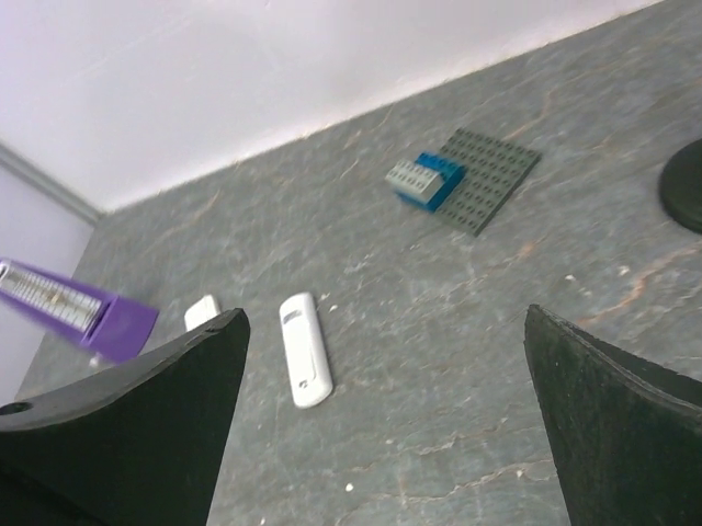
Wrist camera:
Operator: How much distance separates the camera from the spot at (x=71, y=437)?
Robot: 71mm.
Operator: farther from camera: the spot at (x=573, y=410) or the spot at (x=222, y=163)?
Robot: The spot at (x=222, y=163).
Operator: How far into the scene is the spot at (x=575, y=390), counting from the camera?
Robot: 105mm.
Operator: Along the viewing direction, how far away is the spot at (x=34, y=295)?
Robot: 631mm.
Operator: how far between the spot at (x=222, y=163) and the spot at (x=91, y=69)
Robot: 241mm.
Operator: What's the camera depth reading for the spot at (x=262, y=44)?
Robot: 712mm.
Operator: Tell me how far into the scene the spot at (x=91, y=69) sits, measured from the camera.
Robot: 776mm.
